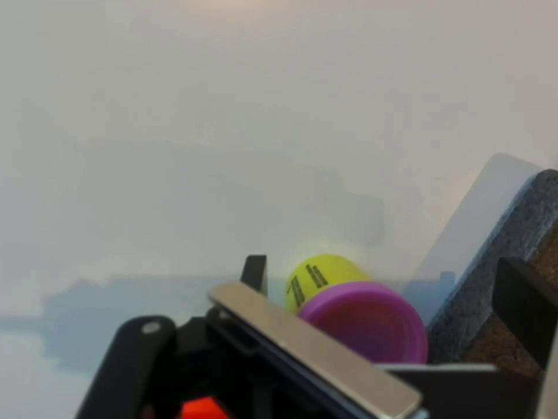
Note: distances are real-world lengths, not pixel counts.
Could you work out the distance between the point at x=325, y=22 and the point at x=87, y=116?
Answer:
10.0 centimetres
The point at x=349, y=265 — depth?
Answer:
18.4 centimetres
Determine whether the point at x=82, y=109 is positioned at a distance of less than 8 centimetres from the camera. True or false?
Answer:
false
